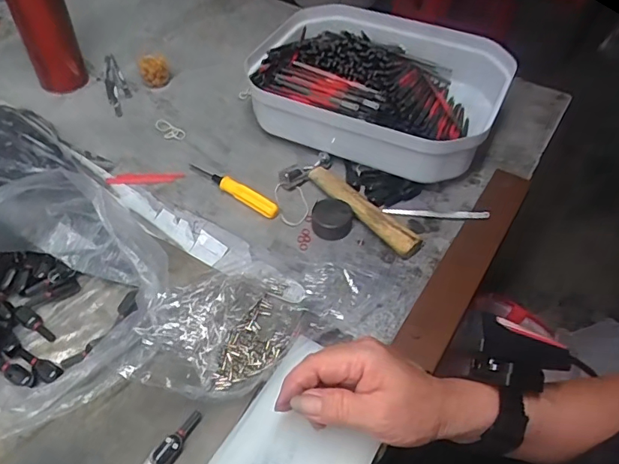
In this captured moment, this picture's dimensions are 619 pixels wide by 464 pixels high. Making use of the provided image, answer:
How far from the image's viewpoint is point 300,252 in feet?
1.525

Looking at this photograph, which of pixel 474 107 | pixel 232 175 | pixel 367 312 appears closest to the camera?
pixel 367 312

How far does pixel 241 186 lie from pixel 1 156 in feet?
0.719

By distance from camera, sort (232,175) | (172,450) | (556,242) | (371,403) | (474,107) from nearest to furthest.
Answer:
(371,403), (172,450), (232,175), (474,107), (556,242)

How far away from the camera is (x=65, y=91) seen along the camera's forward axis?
634 mm

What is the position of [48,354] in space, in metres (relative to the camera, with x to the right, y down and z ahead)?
(-0.209, 0.098, 0.387)

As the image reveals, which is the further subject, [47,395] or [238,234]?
[238,234]

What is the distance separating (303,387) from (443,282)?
0.555ft

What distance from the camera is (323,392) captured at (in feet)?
1.022

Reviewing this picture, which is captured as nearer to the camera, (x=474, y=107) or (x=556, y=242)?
(x=474, y=107)

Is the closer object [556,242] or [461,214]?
[461,214]

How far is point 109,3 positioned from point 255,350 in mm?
723

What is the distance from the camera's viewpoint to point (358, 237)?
47.9 cm

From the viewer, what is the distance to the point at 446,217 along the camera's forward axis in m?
0.496

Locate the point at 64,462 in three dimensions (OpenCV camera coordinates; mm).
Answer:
(-173, 163, 340)

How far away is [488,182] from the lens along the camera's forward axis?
53.0 cm

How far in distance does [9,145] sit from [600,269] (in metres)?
1.416

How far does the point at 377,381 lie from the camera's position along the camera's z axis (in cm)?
30.5

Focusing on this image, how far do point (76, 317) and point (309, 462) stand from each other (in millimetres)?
228

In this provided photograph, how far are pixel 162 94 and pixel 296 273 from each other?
33.9 cm

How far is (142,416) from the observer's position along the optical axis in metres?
0.358

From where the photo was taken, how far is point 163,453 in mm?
329

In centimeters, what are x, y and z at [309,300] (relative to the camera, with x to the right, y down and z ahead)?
(0.0, 6.0, 43.0)
